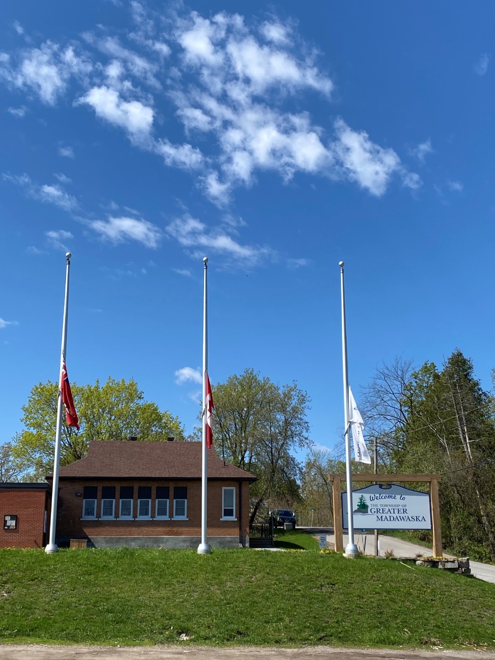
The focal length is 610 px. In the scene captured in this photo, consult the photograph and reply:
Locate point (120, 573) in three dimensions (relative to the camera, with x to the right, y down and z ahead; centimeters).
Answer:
(-389, 742, 1873)

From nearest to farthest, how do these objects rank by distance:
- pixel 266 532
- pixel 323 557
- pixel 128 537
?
pixel 323 557
pixel 128 537
pixel 266 532

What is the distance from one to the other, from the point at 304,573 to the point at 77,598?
271 inches

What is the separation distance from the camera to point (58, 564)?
63.8 feet

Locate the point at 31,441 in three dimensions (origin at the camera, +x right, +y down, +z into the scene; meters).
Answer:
(-17.40, 9.03, 49.53)

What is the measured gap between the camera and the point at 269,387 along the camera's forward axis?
55250mm

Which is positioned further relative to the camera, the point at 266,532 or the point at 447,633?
the point at 266,532

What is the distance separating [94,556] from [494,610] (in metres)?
12.6

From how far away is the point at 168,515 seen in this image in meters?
32.8

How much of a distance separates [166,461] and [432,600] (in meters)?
19.6

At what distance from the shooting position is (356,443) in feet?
72.0

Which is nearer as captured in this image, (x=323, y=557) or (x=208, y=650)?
(x=208, y=650)

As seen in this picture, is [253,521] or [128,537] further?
[253,521]

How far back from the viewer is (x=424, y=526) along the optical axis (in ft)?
76.0

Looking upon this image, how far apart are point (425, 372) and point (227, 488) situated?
3275 centimetres

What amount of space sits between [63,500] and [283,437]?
25.5m

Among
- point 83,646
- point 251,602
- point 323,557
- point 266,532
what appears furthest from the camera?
point 266,532

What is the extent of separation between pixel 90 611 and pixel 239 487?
710 inches

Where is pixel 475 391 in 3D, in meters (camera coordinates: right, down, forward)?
(19.31, 5.19, 51.88)

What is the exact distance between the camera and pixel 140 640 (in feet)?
46.6

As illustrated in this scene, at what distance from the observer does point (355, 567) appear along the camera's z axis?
2011 cm

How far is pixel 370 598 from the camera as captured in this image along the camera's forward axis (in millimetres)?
17453

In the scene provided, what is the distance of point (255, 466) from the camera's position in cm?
5341
